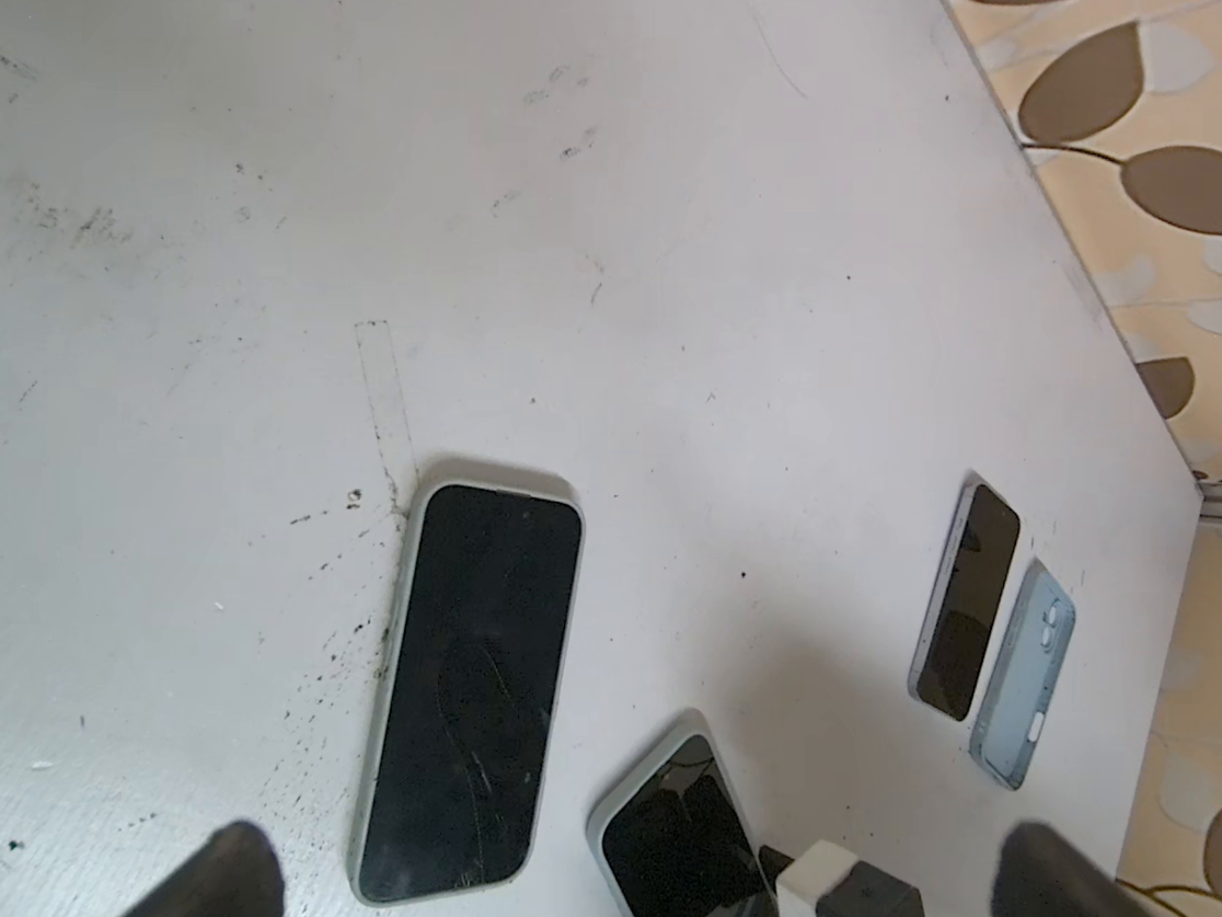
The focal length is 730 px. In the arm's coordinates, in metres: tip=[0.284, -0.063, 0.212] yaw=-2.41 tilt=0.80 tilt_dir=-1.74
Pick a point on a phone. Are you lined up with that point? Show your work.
Phone: at (457, 753)
Going straight down, the gripper lands at: (263, 608)
Gap right in the image ~ 0.065 m
Gap up in the image ~ -0.059 m
Image right, in the arm's axes = (cos(yaw), sin(yaw)) = (cos(-2.41), sin(-2.41)) = (-0.744, -0.668)
Image up, in the arm's axes = (-sin(yaw), cos(yaw)) = (0.668, -0.744)
Move = gap right * image right + gap up * image up = 0.065 * (-0.744, -0.668) + (-0.059) * (0.668, -0.744) = (-0.088, 0.000) m
Goal = tip + move = (0.284, -0.063) + (-0.088, 0.000) = (0.196, -0.063) m
Distance to move = sqrt((-0.088)**2 + 0.000**2) = 0.088 m
Lined up (within 0.02 m)? 0.088 >= 0.02, so no
